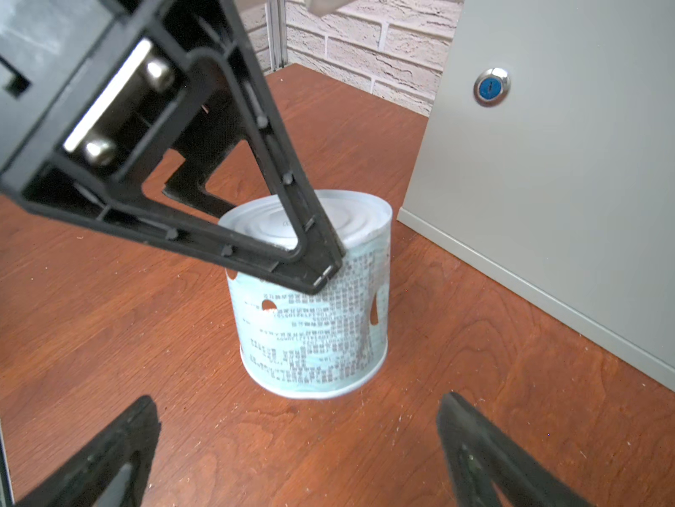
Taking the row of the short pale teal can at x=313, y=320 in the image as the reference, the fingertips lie below it.
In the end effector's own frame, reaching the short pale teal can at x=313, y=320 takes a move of 7 millimetres to the right, 21 millimetres up and 17 millimetres forward.
